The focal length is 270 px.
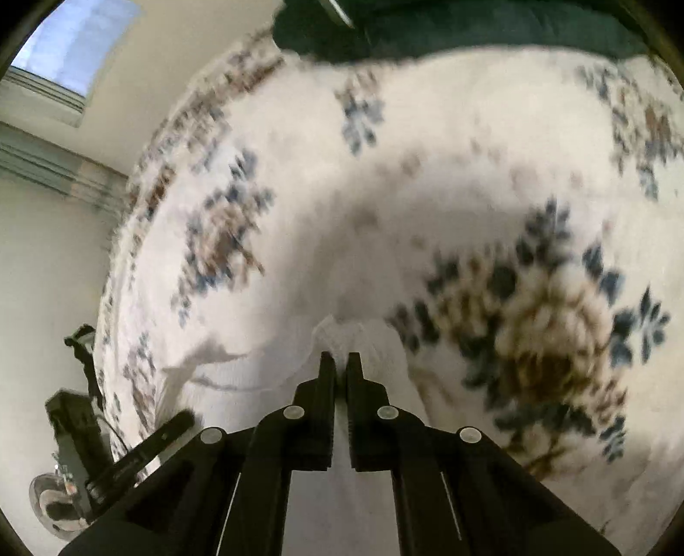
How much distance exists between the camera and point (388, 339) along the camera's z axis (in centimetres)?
14.0

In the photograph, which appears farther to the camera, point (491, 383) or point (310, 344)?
point (310, 344)

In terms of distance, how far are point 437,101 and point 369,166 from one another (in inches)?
3.01

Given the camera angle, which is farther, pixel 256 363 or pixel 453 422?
pixel 256 363

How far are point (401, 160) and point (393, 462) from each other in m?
0.17

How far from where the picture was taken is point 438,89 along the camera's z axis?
158mm

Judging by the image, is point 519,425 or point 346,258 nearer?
point 519,425

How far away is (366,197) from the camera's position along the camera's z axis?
174mm

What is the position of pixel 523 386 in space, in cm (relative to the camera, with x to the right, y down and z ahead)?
(8.9, 5.1, 9.9)

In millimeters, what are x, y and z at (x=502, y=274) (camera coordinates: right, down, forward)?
(80, -3, 116)

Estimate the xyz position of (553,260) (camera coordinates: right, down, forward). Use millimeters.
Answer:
(108, -11, 103)

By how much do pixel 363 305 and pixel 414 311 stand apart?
0.03 m

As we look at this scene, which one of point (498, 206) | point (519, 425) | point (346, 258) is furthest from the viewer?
point (346, 258)

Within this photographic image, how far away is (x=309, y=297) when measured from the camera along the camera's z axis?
174 millimetres

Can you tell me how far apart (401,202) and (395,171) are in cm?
2.6

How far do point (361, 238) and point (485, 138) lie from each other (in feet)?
0.35

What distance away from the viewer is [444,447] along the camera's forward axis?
0.227 feet

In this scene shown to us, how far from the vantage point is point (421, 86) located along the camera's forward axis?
166mm

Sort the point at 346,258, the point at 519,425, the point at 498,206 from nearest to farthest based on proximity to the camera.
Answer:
the point at 519,425 < the point at 498,206 < the point at 346,258

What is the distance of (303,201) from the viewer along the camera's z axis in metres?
0.20

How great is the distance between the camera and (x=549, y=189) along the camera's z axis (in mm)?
111

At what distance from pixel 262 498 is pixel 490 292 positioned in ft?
0.41

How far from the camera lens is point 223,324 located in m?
0.21
